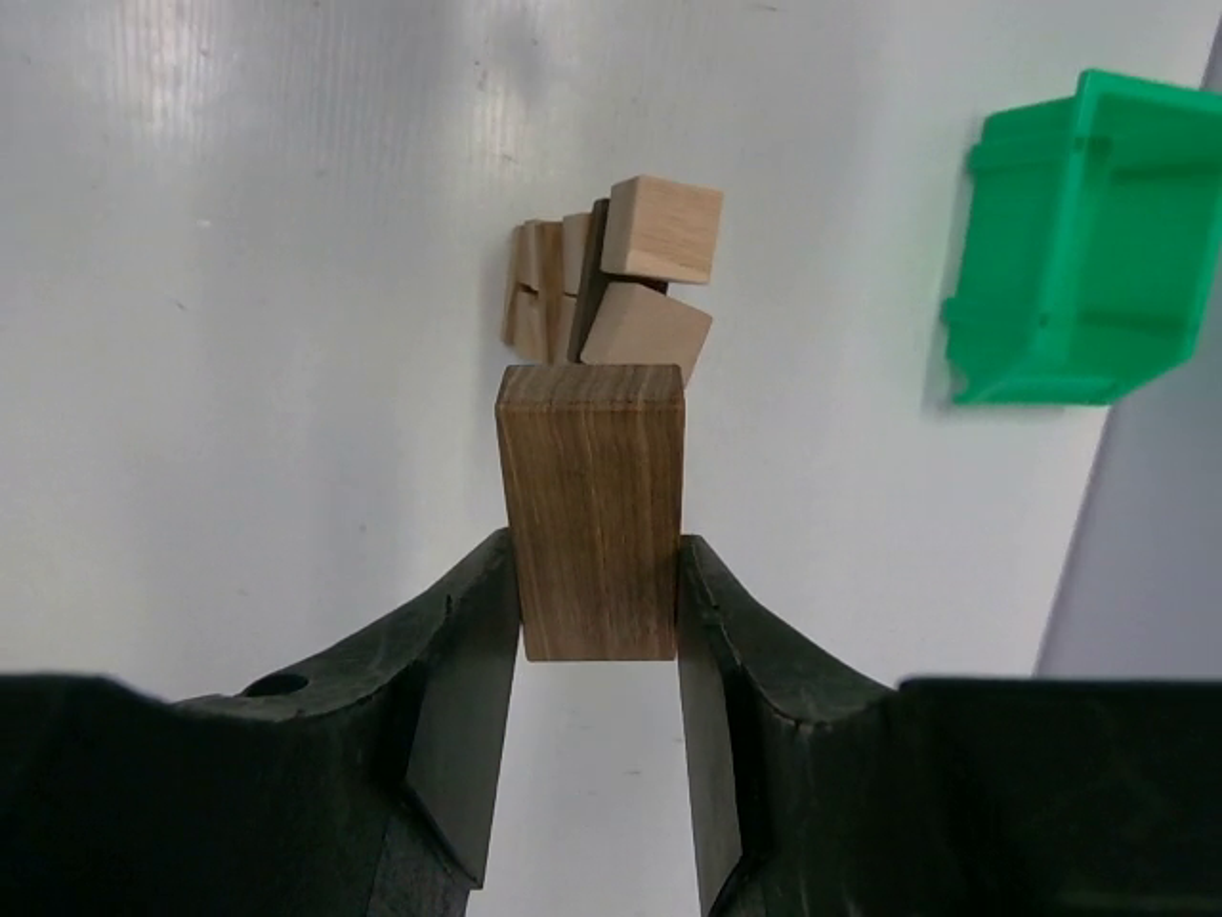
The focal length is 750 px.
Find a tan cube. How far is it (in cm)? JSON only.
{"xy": [663, 224], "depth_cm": 23.8}
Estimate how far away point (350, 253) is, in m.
0.361
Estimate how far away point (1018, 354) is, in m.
0.414
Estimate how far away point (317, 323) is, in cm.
36.6
